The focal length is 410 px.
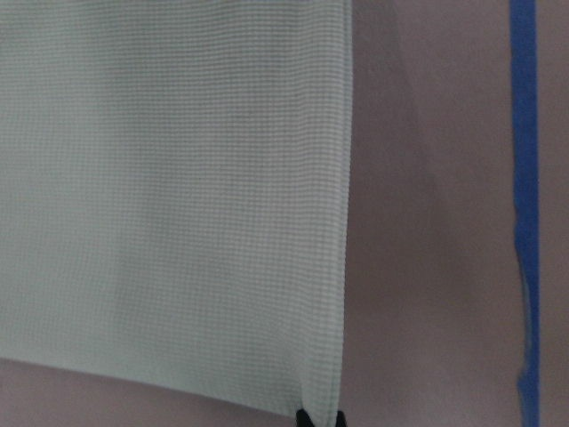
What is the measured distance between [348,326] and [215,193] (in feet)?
0.28

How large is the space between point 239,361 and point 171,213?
0.07m

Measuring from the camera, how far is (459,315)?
7.05 inches

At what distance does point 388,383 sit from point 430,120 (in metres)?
0.12

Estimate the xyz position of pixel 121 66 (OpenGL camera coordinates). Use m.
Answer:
(-0.073, 0.065, -0.183)

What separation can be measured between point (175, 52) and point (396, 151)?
105 millimetres

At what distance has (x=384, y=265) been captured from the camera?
0.592 ft

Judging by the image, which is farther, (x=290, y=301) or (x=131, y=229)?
(x=131, y=229)

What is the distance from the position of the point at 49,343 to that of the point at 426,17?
228mm

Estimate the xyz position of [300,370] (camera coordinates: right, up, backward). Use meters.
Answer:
(0.006, -0.060, -0.157)

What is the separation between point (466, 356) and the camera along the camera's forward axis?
7.12 inches

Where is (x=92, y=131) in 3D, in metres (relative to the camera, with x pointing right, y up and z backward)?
(-0.089, 0.037, -0.189)

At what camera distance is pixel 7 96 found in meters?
0.19

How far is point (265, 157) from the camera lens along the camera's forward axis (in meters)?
0.17

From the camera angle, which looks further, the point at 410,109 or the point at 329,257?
the point at 410,109

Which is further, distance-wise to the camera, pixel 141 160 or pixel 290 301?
pixel 141 160

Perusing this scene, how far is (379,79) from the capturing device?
0.17 meters

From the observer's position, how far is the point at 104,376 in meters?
0.20

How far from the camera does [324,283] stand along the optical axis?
14.7 centimetres

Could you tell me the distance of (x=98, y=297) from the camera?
193mm

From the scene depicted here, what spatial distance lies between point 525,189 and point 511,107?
34 mm
